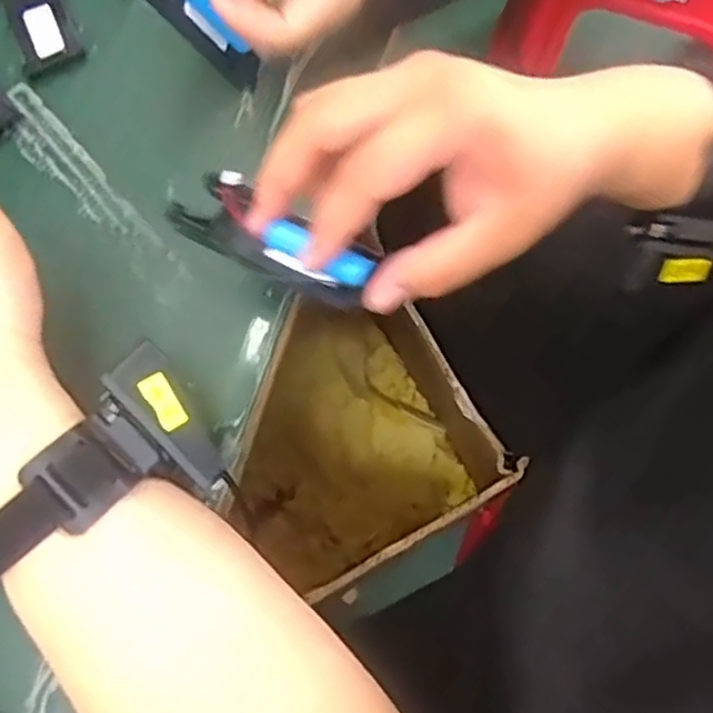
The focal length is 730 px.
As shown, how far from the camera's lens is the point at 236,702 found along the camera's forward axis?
0.29m

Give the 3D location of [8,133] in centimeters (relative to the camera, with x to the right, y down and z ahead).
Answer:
(-20.0, -12.8, 41.9)

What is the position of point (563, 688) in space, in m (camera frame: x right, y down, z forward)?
(0.089, 0.142, 0.319)

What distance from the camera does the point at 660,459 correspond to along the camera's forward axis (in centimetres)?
35.2

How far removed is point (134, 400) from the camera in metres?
0.32

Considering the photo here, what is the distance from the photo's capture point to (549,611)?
1.225ft

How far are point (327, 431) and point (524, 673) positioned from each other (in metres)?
0.68

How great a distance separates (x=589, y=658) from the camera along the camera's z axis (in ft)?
1.04

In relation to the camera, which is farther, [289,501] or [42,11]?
[289,501]

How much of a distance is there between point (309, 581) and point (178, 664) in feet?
2.43

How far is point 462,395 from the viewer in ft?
1.85

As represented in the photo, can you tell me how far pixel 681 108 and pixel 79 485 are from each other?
1.006ft

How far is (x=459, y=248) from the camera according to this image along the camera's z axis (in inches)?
12.24

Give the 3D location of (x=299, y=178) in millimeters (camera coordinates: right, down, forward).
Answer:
(-25, -77, 315)

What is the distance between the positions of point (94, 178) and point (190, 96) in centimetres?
8.4

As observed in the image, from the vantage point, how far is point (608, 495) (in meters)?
0.38

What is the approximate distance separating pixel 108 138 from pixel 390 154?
21.3cm

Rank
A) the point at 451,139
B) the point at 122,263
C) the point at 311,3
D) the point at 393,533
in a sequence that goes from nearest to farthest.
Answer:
the point at 451,139 < the point at 311,3 < the point at 122,263 < the point at 393,533

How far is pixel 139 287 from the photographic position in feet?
1.30

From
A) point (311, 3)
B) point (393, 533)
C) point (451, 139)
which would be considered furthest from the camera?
point (393, 533)

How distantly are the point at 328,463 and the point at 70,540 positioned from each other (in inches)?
29.29

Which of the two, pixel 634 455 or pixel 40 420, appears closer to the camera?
pixel 40 420

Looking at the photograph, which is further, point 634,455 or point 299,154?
point 634,455
